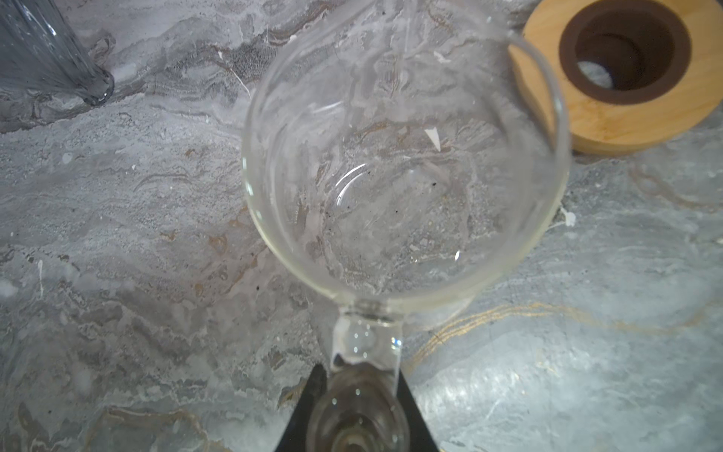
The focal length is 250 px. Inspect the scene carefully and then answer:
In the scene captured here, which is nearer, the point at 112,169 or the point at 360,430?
the point at 360,430

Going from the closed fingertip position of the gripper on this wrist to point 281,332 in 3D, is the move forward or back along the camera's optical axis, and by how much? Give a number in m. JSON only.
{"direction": "forward", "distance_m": 0.076}

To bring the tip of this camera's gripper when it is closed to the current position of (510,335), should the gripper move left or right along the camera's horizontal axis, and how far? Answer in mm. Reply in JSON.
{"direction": "right", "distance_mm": 92}

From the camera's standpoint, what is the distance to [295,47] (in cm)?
19.5

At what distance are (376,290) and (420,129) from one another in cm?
10.6

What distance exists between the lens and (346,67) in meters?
0.19

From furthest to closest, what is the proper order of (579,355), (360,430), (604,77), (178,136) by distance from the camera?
1. (178,136)
2. (604,77)
3. (579,355)
4. (360,430)

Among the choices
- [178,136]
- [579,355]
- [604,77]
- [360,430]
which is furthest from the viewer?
[178,136]

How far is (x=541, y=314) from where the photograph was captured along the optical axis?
0.15 meters

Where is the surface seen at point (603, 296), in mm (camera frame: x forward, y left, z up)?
(143, -141, -34)

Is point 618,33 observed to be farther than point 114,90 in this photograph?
No

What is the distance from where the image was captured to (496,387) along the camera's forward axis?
0.14 meters

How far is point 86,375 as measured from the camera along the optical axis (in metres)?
0.19

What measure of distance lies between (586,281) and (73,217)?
1.228ft

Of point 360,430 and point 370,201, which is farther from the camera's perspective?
point 370,201

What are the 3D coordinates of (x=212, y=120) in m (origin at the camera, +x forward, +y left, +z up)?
(0.201, 0.113, 0.083)

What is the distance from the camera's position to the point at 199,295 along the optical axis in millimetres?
183

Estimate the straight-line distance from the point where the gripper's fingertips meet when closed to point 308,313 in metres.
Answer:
0.08

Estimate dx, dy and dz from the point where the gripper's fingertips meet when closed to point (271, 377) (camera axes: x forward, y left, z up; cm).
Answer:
(7.2, 5.4, -3.8)

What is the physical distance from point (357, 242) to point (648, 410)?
0.18m

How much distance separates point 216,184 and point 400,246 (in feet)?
0.47

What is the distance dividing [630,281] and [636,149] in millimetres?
68

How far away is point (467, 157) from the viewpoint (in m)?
0.17

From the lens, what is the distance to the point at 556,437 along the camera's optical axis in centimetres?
13.8

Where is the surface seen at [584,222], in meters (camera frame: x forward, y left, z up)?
(0.150, -0.137, 0.006)

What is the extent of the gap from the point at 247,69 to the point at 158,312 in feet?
0.61

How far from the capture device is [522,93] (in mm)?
152
